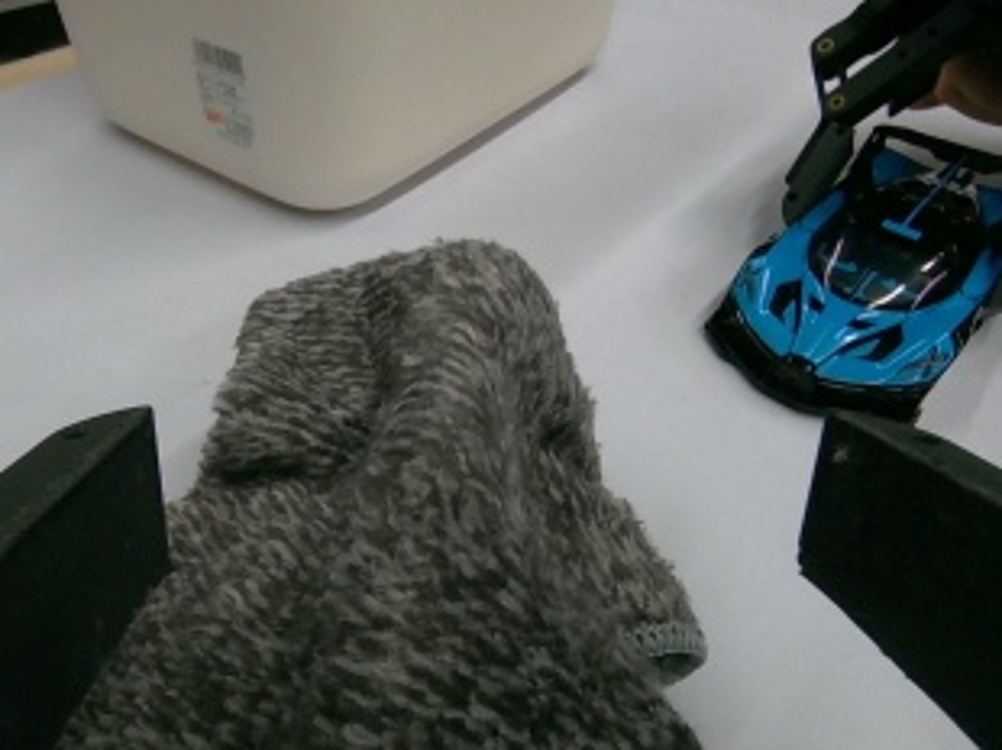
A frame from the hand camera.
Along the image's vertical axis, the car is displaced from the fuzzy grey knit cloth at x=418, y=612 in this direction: up.
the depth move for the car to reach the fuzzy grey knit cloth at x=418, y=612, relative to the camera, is closer
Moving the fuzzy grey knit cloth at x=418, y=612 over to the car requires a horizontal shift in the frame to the right.
